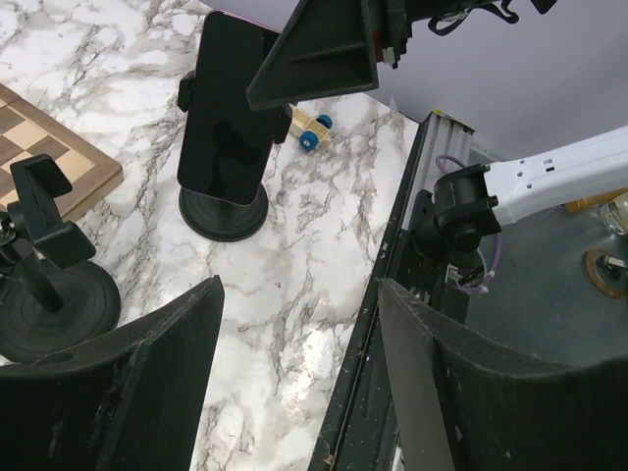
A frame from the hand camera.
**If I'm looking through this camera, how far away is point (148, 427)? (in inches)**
3.3 inches.

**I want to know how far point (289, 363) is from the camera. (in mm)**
434 millimetres.

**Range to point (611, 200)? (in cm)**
75.8 centimetres.

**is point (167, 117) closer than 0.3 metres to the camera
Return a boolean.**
False

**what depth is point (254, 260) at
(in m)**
0.477 metres.

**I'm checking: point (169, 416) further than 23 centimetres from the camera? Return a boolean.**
False

